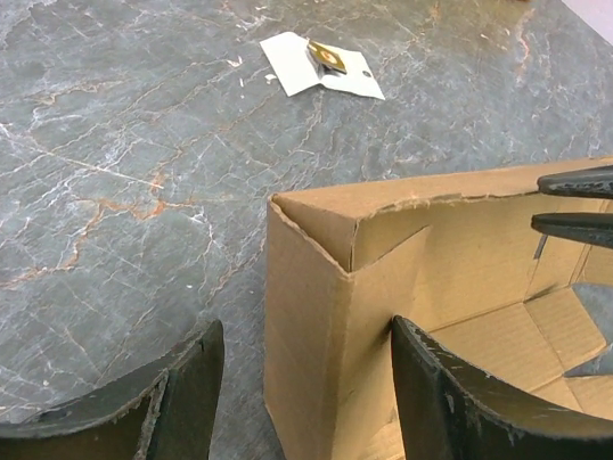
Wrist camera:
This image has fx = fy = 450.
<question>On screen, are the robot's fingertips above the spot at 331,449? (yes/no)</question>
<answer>Yes.</answer>
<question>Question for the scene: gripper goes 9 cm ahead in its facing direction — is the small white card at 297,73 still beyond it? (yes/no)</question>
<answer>Yes.</answer>
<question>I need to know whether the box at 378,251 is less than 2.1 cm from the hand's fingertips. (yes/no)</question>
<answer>No.</answer>
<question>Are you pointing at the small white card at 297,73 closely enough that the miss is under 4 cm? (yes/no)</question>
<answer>Yes.</answer>
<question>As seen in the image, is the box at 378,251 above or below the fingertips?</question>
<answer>Above.</answer>
